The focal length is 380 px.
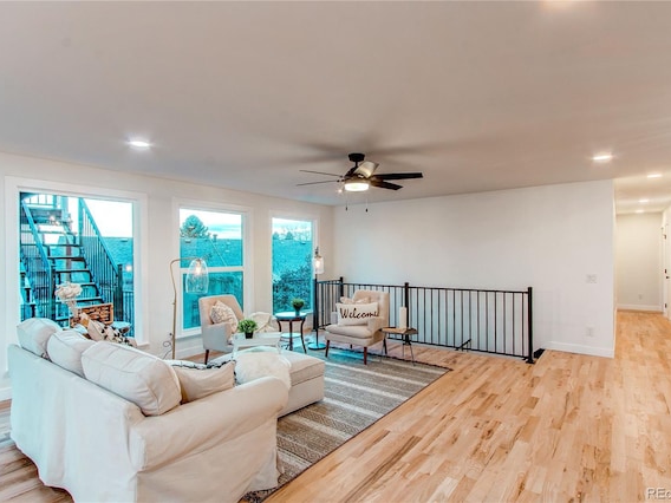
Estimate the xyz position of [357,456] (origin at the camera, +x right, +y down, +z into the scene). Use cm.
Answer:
(16, 149, 275)

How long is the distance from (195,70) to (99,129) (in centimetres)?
151

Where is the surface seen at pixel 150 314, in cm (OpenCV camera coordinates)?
(-243, 83, 504)

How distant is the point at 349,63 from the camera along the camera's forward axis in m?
2.06

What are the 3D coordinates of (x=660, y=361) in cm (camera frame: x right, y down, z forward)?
(433, 147, 490)

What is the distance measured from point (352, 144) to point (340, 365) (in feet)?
9.45

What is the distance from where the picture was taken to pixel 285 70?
2145 mm

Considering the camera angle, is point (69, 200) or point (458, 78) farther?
point (69, 200)

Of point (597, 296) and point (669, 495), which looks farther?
point (597, 296)

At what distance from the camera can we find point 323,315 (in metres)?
7.39

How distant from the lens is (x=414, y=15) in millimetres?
1627

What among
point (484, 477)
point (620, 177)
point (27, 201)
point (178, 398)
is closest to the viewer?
point (178, 398)

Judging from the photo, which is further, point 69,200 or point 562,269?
point 562,269

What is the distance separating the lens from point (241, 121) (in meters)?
2.96

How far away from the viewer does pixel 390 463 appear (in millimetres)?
2645

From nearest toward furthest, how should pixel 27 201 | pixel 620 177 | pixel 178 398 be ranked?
pixel 178 398, pixel 27 201, pixel 620 177

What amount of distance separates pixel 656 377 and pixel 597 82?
3926 millimetres

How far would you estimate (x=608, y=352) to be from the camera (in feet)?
17.0

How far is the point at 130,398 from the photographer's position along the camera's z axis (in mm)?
1945

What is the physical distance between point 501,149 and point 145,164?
3.87 metres

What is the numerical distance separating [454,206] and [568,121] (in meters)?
3.68

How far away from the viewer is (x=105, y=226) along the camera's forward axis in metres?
4.83

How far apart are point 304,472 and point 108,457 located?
121 cm
